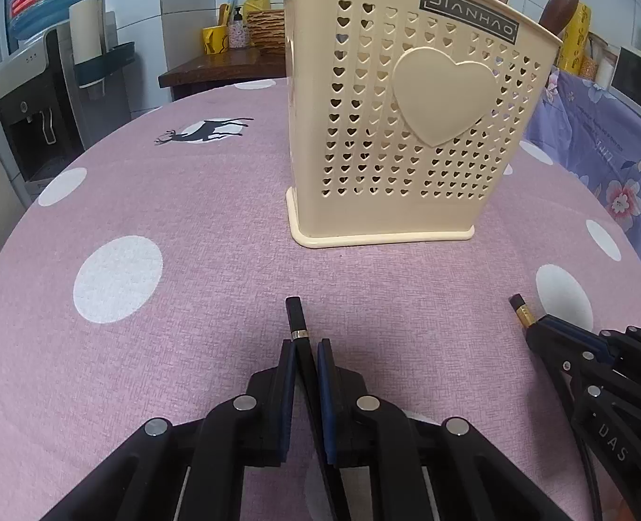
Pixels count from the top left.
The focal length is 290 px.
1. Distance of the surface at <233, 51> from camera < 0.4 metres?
No
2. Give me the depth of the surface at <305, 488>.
That's 89 millimetres.
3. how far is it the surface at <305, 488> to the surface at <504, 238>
Somewhere around 219 millimetres.
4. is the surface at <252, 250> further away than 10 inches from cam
No
